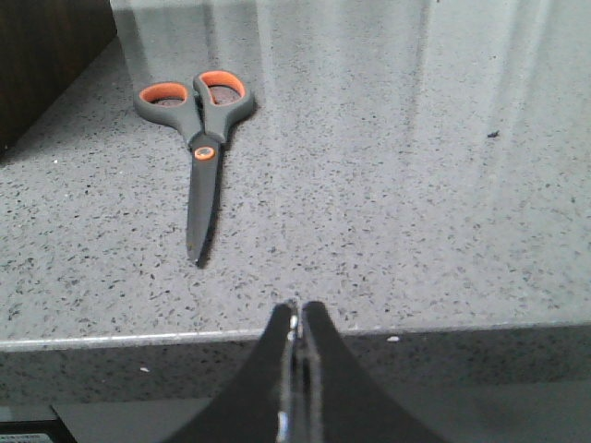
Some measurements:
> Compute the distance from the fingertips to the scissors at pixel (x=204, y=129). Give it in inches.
7.4
